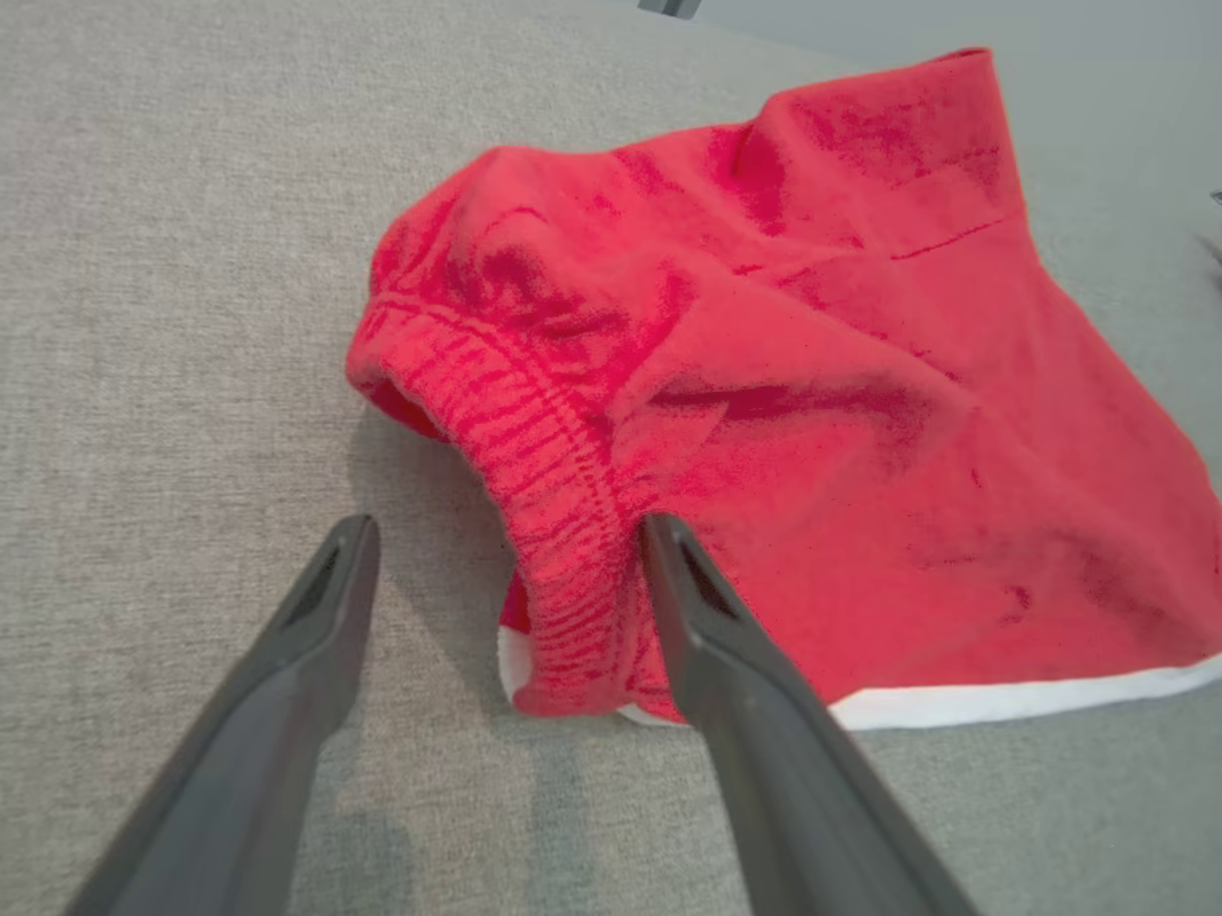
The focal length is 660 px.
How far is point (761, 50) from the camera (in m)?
0.355
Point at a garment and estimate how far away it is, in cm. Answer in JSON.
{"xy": [808, 415], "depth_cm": 13.5}
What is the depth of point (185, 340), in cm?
16.6
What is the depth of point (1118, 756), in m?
0.201
